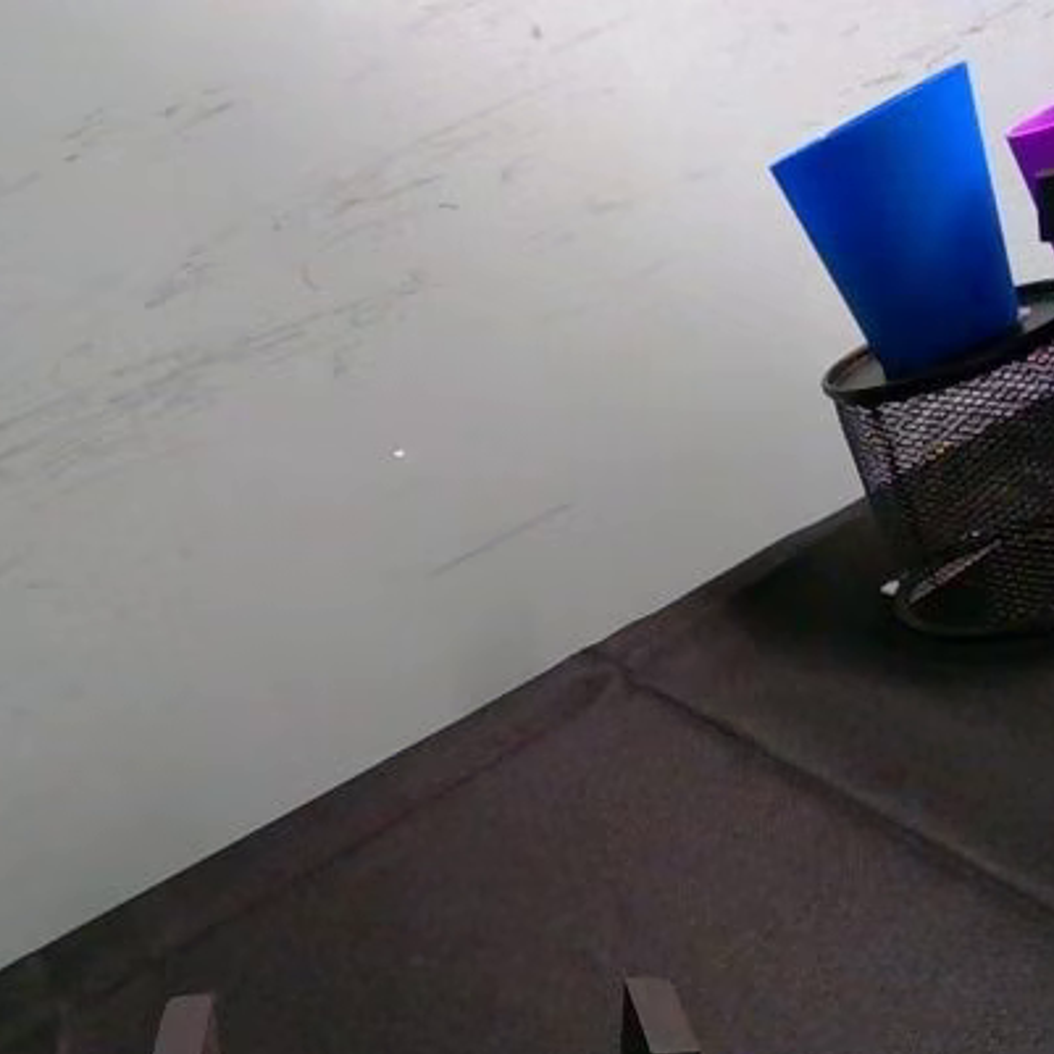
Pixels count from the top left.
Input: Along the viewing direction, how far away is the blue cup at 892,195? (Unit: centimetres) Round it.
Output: 32 centimetres from the camera.
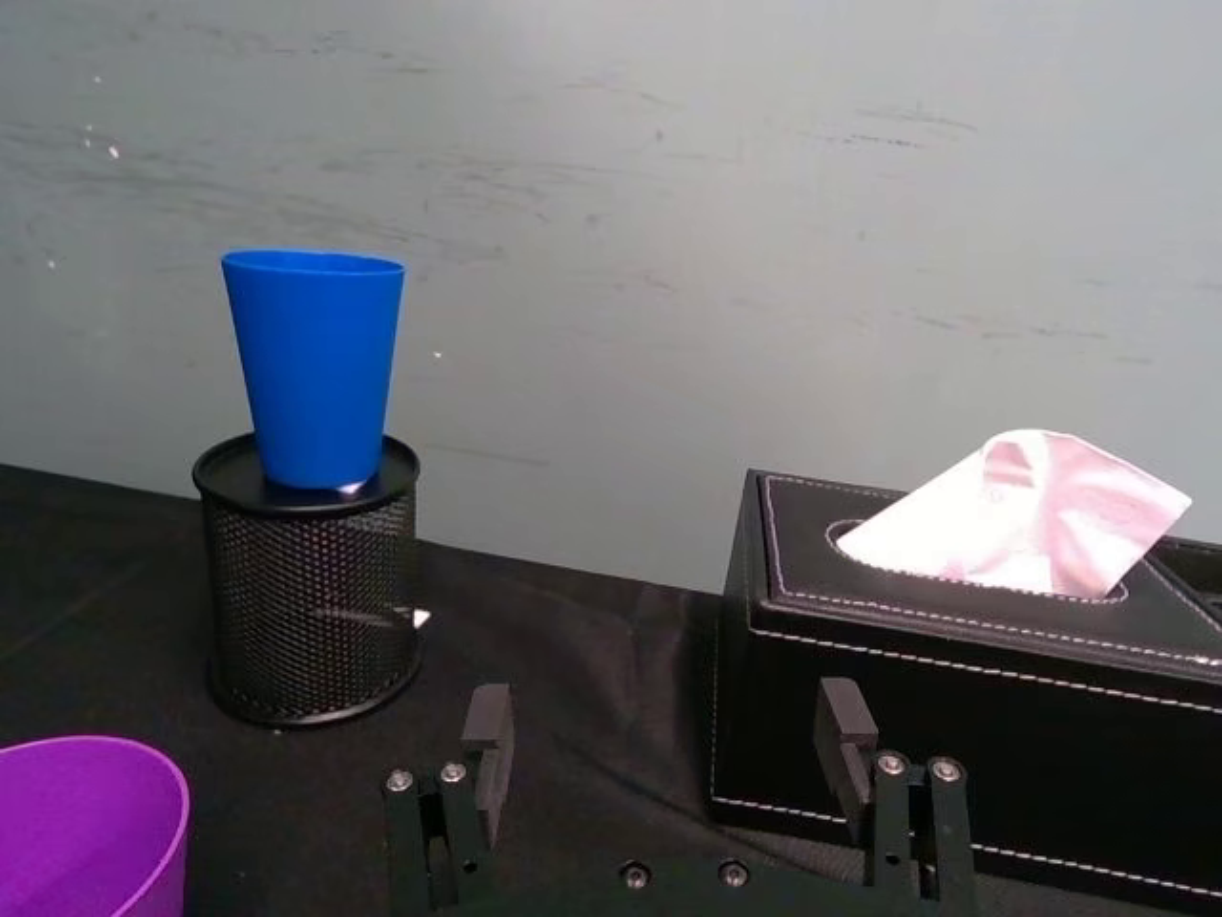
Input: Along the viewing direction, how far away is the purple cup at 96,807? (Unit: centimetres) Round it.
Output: 17 centimetres from the camera.
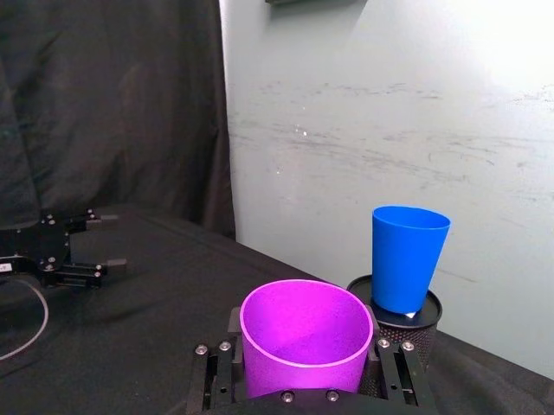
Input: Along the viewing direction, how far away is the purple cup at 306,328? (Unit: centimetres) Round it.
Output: 16 centimetres from the camera.
